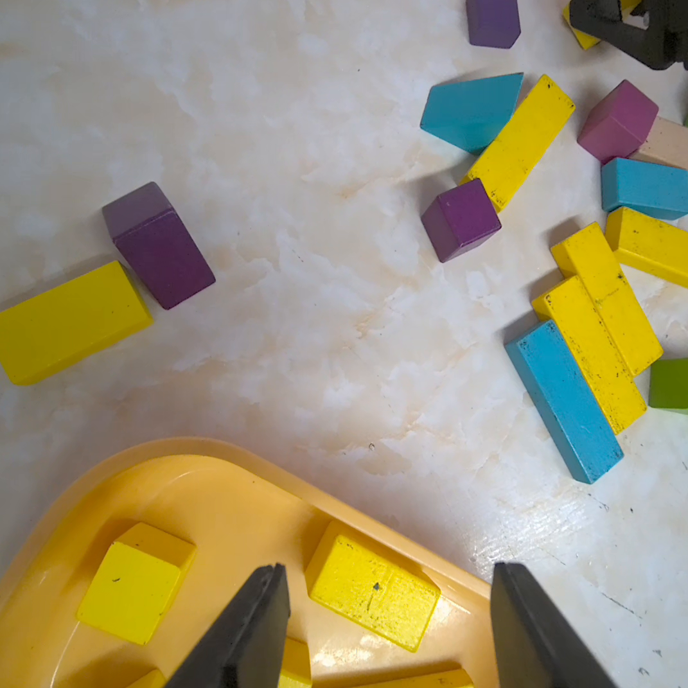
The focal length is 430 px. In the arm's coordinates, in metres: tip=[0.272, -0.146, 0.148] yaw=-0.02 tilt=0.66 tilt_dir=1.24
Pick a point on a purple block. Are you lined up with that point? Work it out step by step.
Purple block: pixel (156, 246)
Going straight down, the gripper lands at: (342, 519)
Error right in the picture ≈ -0.082 m
Error up in the picture ≈ 0.109 m
Picture right, in the arm's axes = (cos(yaw), sin(yaw)) = (cos(-0.02), sin(-0.02)) = (1.000, -0.020)
Picture up, in the arm's axes = (-sin(yaw), cos(yaw)) = (0.020, 1.000)
Move = error right × picture right + error up × picture up = -0.082 × (1.000, -0.020) + 0.109 × (0.020, 1.000) = (-0.080, 0.111) m
Goal = tip + move = (0.272, -0.146) + (-0.080, 0.111) = (0.192, -0.035) m
Length of the move = √((-0.080)² + 0.111²) = 0.137 m
Lined up (within 0.02 m)? 0.137 ≥ 0.02, so no
